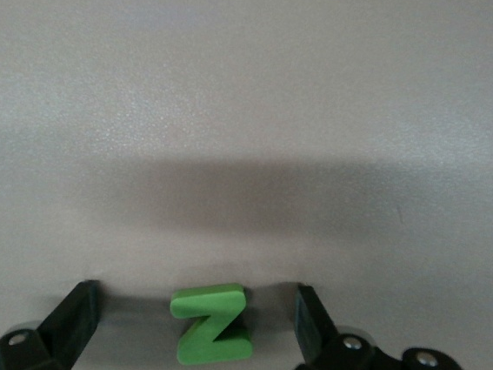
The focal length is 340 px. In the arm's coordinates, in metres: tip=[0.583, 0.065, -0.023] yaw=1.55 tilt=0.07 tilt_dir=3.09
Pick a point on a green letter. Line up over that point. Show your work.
Green letter: at (208, 343)
Going straight down, the gripper lands at: (196, 301)
Offset right in the image ≈ 0.006 m
Offset up in the image ≈ -0.009 m
Image right, in the arm's axes = (cos(yaw), sin(yaw)) = (cos(1.55), sin(1.55)) = (0.021, 1.000)
Image up, in the arm's axes = (-sin(yaw), cos(yaw)) = (-1.000, 0.021)
Move = offset right * image right + offset up * image up = 0.006 * (0.021, 1.000) + (-0.009) * (-1.000, 0.021) = (0.009, 0.006) m
New position = tip + move = (0.583, 0.065) + (0.009, 0.006) = (0.592, 0.071) m
Distance to move = sqrt(0.009^2 + 0.006^2) = 0.011 m
Lined up to begin with (within 0.02 m)? 0.011 < 0.02, so yes
